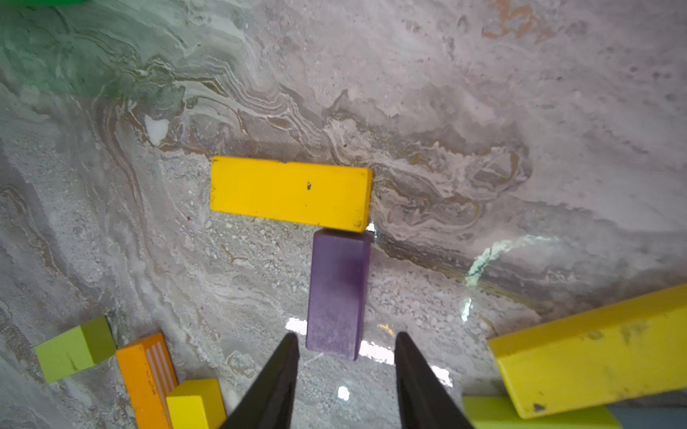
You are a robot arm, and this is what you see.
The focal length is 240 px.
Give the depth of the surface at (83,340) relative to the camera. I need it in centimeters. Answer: 17.4 centimetres.
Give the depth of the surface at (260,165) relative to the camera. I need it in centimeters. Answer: 13.0 centimetres.
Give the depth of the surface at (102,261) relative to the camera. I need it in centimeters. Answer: 18.5 centimetres.
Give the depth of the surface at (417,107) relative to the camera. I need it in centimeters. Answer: 12.3 centimetres.
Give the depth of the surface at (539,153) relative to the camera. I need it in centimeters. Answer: 11.2 centimetres.
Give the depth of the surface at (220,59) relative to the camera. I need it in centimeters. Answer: 14.8 centimetres.
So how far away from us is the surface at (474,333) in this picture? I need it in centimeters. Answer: 12.4 centimetres.
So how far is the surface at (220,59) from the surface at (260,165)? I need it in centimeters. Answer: 7.4 centimetres.
